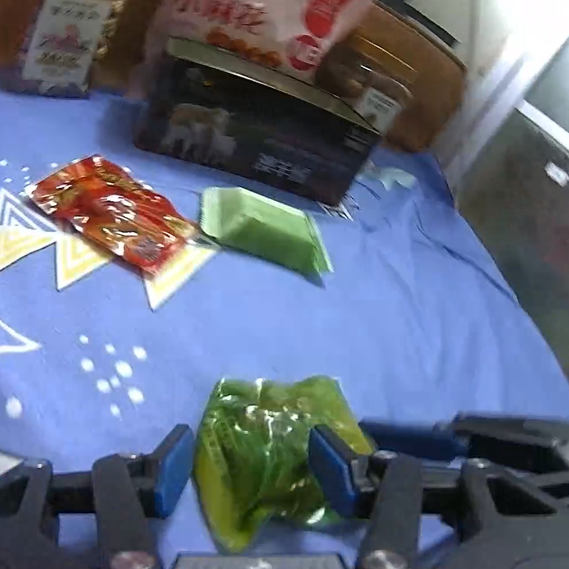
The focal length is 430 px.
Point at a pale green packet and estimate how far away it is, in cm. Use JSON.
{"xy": [266, 226], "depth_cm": 26.5}
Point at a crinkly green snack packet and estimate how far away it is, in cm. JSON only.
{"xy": [269, 452], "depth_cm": 14.9}
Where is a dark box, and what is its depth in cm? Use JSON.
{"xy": [254, 132], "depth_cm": 32.3}
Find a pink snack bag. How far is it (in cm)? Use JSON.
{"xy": [266, 11], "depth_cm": 34.9}
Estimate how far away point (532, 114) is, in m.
0.531
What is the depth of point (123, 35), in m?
0.367
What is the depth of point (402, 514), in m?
0.073
